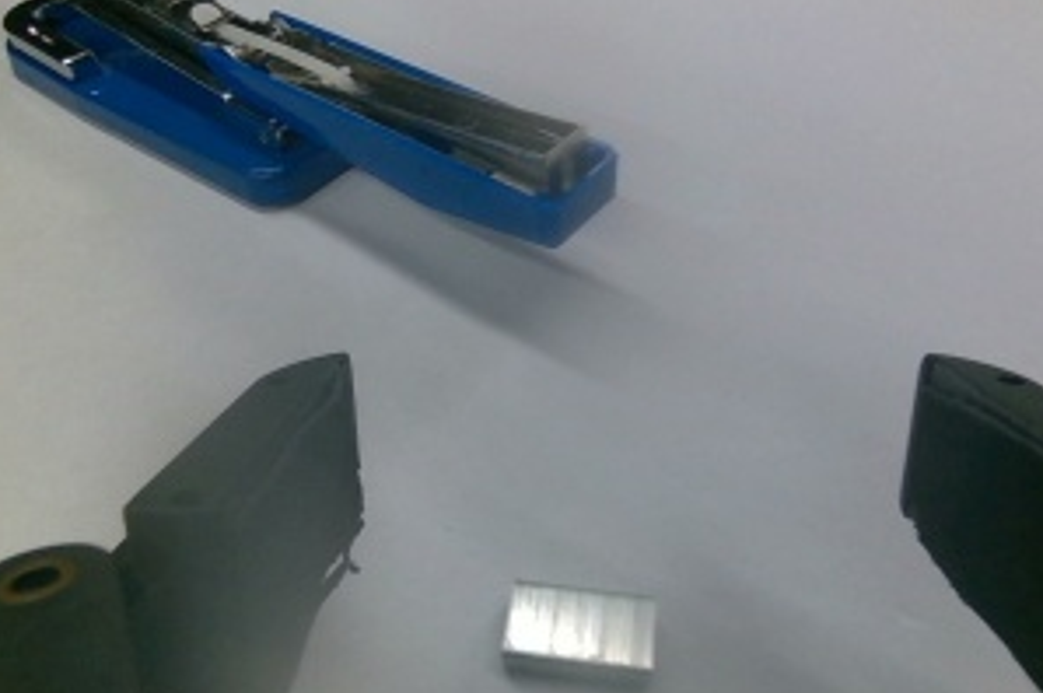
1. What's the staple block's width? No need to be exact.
About 13 mm, judging by the image.
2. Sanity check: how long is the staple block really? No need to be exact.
24 mm, roughly.
